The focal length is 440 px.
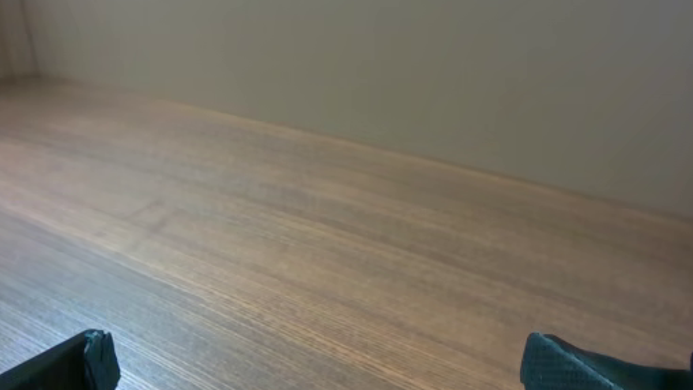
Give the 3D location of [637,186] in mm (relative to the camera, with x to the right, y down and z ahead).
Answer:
(340, -11, 534)

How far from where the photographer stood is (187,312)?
0.335 meters

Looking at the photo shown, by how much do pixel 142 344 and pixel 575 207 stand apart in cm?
47.7

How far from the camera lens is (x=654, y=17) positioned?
0.457m

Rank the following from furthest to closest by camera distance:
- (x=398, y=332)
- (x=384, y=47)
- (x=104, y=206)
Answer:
(x=384, y=47), (x=104, y=206), (x=398, y=332)

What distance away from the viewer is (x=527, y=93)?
1.760ft

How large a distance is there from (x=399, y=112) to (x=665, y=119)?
298 mm

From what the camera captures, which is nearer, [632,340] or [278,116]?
[632,340]

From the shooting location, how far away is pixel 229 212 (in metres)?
0.468

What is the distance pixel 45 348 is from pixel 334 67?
1.564 feet

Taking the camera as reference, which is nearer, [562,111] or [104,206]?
[104,206]

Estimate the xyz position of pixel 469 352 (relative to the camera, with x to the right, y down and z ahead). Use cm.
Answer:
(8.8, 11.4, 32.6)

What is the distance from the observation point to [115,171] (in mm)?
531

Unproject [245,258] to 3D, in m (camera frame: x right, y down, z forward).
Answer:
(-0.093, 0.058, 0.401)

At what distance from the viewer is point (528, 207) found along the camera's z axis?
522 mm

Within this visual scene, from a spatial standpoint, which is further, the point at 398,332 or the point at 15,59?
the point at 15,59

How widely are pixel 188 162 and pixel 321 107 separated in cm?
21.4

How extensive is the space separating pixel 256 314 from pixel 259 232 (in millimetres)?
114

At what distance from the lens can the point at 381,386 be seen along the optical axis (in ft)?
0.963

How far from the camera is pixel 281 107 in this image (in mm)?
690

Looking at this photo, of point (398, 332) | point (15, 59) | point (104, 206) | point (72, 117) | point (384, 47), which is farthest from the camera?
point (15, 59)

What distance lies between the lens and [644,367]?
0.322 metres

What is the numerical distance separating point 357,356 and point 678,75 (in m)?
0.438
